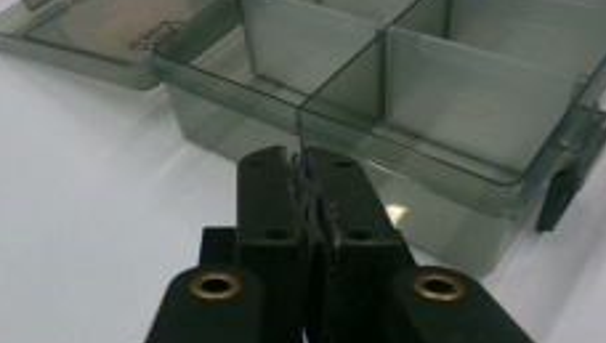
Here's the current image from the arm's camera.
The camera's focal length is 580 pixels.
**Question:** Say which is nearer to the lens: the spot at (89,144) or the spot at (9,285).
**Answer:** the spot at (9,285)

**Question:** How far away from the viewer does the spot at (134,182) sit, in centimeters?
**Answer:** 21.6cm

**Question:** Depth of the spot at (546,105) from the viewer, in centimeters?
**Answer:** 17.9cm

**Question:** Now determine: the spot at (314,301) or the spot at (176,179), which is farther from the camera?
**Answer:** the spot at (176,179)

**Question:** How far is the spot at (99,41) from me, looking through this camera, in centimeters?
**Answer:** 28.8cm

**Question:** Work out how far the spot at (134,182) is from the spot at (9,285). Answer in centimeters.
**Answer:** 5.8cm

